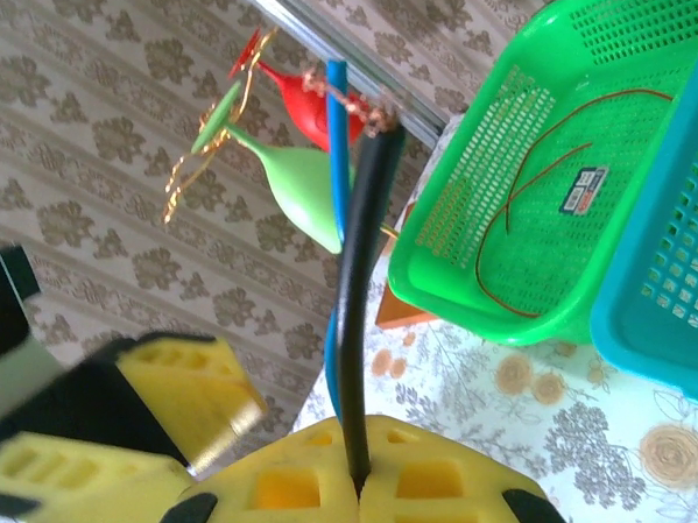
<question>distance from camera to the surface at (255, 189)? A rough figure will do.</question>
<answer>750 millimeters</answer>
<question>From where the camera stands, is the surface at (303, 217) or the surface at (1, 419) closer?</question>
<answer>the surface at (1, 419)</answer>
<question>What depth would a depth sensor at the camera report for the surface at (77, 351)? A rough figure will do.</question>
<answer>656 millimeters</answer>
